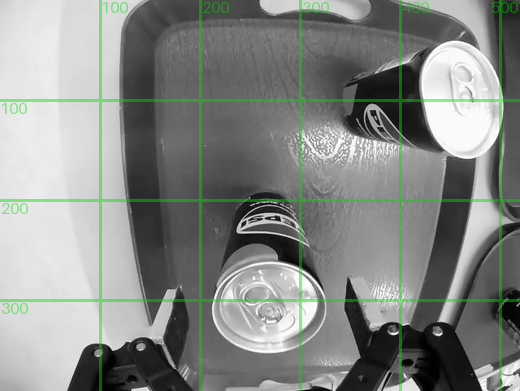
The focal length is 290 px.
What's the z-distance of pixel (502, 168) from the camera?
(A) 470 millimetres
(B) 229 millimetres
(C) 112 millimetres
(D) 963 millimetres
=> B
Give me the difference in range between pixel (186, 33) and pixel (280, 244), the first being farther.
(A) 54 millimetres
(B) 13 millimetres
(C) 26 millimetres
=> A
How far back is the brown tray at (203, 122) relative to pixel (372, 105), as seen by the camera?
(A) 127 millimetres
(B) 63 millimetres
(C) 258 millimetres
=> B
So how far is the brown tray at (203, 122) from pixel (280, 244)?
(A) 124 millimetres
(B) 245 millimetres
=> A
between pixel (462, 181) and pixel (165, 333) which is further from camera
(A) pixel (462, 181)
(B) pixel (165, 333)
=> A
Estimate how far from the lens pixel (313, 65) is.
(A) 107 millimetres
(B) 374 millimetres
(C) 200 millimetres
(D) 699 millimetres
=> C
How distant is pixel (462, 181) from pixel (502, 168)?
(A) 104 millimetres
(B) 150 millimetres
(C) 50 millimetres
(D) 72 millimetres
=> D
